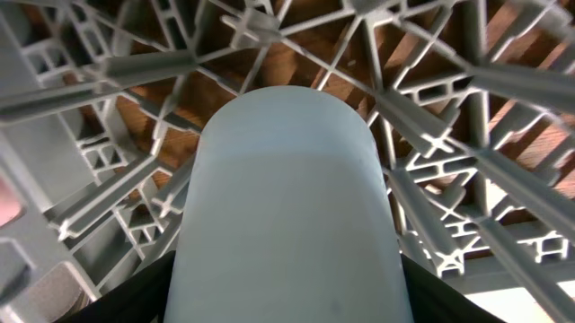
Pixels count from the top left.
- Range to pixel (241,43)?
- 9.4 cm
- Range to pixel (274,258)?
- 6.3 cm
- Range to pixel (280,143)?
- 8.0 cm
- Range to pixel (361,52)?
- 17.2 cm
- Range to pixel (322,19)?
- 15.8 cm
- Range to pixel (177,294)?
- 6.8 cm
